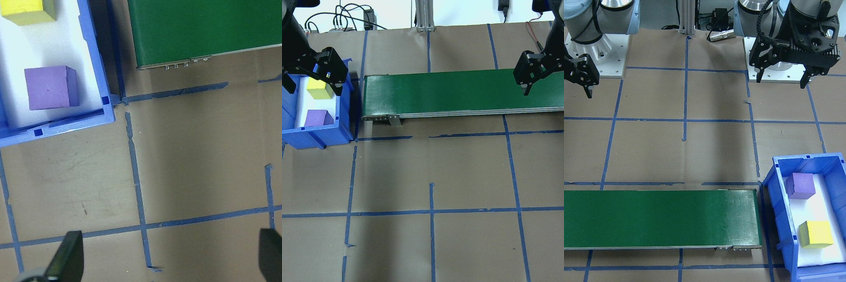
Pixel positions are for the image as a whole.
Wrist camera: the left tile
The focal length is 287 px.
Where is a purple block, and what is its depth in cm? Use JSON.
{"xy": [50, 87], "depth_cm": 41.1}
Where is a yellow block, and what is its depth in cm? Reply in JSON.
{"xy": [23, 1], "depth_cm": 40.0}
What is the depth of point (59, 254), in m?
0.118
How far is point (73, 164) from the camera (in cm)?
52.4
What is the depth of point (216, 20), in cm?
42.2
